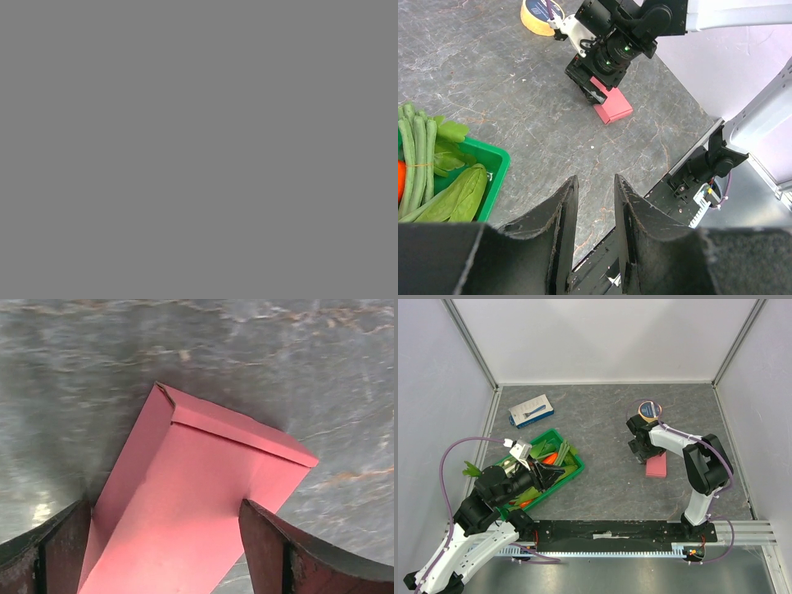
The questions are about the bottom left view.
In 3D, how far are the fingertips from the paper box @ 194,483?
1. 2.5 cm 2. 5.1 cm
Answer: 1
